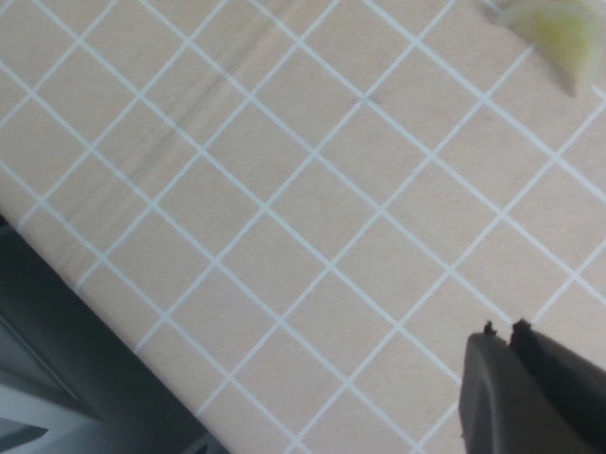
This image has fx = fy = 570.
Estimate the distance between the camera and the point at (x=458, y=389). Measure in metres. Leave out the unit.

0.299

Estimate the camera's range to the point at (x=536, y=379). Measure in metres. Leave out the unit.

0.094

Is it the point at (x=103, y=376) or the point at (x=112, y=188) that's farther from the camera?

point at (x=103, y=376)

